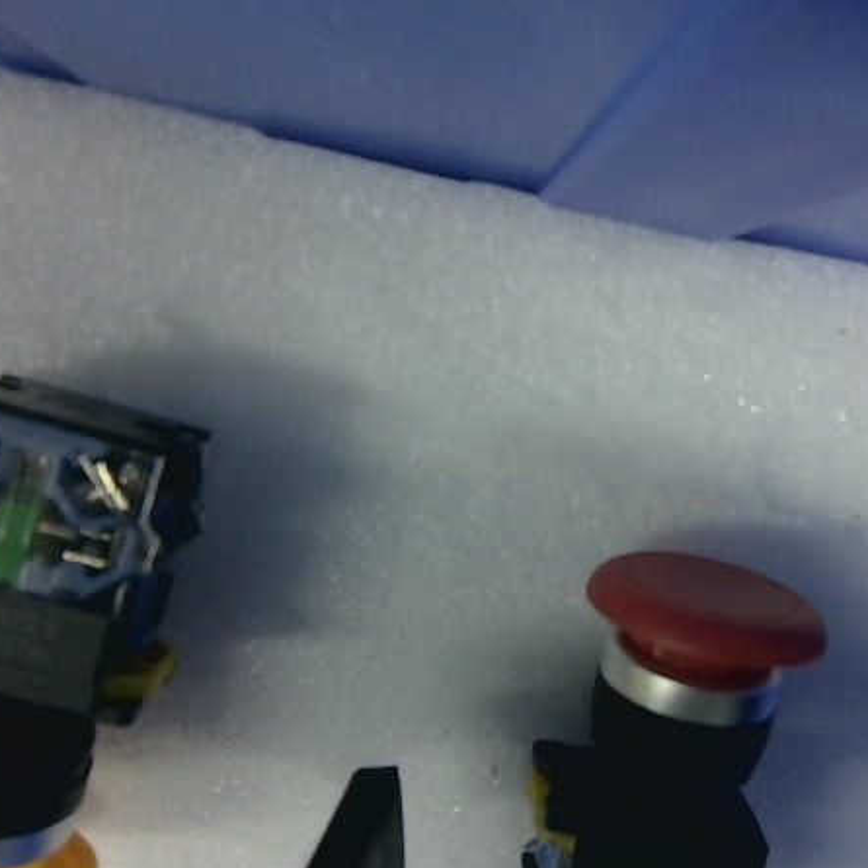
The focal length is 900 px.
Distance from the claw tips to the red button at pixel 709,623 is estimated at 0.041 m.
